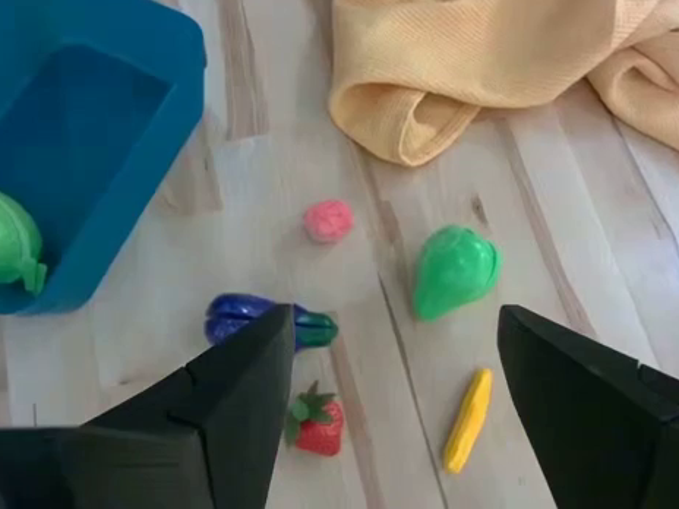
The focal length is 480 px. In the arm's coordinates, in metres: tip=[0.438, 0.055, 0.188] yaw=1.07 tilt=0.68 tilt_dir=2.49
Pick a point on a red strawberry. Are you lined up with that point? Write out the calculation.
Red strawberry: pixel (315, 420)
Going straight down, the gripper lands at: (343, 368)
Offset right in the picture ≈ -0.017 m
Offset up in the picture ≈ -0.029 m
Picture right, in the arm's axes = (cos(yaw), sin(yaw)) = (cos(1.07), sin(1.07)) = (0.480, 0.877)
Picture up, in the arm's axes = (-sin(yaw), cos(yaw)) = (-0.877, 0.480)
Move = offset right · picture right + offset up · picture up = -0.017 · (0.480, 0.877) + (-0.029) · (-0.877, 0.480) = (0.017, -0.029) m
New position = tip + move = (0.438, 0.055) + (0.017, -0.029) = (0.455, 0.026) m
Length of the move = √(0.017² + (-0.029)²) = 0.034 m
Lined up (within 0.02 m)? 0.034 ≥ 0.02, so no
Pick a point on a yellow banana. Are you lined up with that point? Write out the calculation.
Yellow banana: pixel (467, 419)
Going straight down, the gripper lands at: (343, 368)
Offset right in the picture ≈ 0.075 m
Offset up in the picture ≈ -0.029 m
Picture right, in the arm's axes = (cos(yaw), sin(yaw)) = (cos(1.07), sin(1.07)) = (0.480, 0.877)
Picture up, in the arm's axes = (-sin(yaw), cos(yaw)) = (-0.877, 0.480)
Move = offset right · picture right + offset up · picture up = 0.075 · (0.480, 0.877) + (-0.029) · (-0.877, 0.480) = (0.061, 0.052) m
New position = tip + move = (0.438, 0.055) + (0.061, 0.052) = (0.499, 0.107) m
Length of the move = √(0.061² + 0.052²) = 0.080 m
Lined up (within 0.02 m)? 0.080 ≥ 0.02, so no
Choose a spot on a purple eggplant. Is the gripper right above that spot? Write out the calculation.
Purple eggplant: pixel (233, 310)
Going straight down, the gripper lands at: (343, 368)
Offset right in the picture ≈ -0.064 m
Offset up in the picture ≈ 0.029 m
Picture right, in the arm's axes = (cos(yaw), sin(yaw)) = (cos(1.07), sin(1.07)) = (0.480, 0.877)
Picture up, in the arm's axes = (-sin(yaw), cos(yaw)) = (-0.877, 0.480)
Move = offset right · picture right + offset up · picture up = -0.064 · (0.480, 0.877) + 0.029 · (-0.877, 0.480) = (-0.056, -0.042) m
New position = tip + move = (0.438, 0.055) + (-0.056, -0.042) = (0.382, 0.013) m
Length of the move = √((-0.056)² + (-0.042)²) = 0.070 m
Lined up (within 0.02 m)? 0.070 ≥ 0.02, so no
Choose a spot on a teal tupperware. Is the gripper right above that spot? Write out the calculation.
Teal tupperware: pixel (37, 129)
Going straight down, the gripper lands at: (343, 368)
Offset right in the picture ≈ -0.198 m
Offset up in the picture ≈ 0.146 m
Picture right, in the arm's axes = (cos(yaw), sin(yaw)) = (cos(1.07), sin(1.07)) = (0.480, 0.877)
Picture up, in the arm's axes = (-sin(yaw), cos(yaw)) = (-0.877, 0.480)
Move = offset right · picture right + offset up · picture up = -0.198 · (0.480, 0.877) + 0.146 · (-0.877, 0.480) = (-0.223, -0.104) m
New position = tip + move = (0.438, 0.055) + (-0.223, -0.104) = (0.215, -0.049) m
Length of the move = √((-0.223)² + (-0.104)²) = 0.246 m
Lined up (within 0.02 m)? 0.246 ≥ 0.02, so no
